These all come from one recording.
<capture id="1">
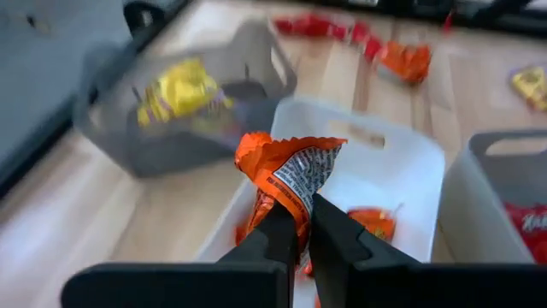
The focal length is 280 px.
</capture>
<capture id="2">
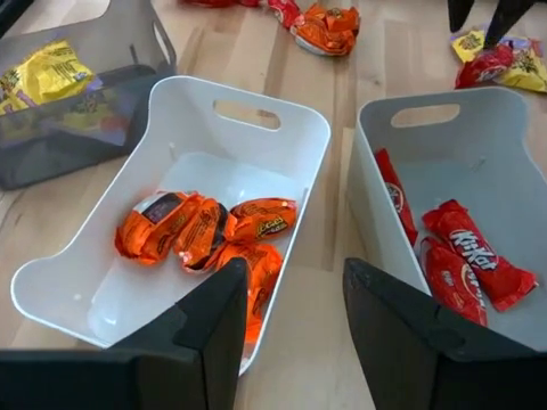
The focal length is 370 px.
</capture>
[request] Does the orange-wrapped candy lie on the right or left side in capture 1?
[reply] right
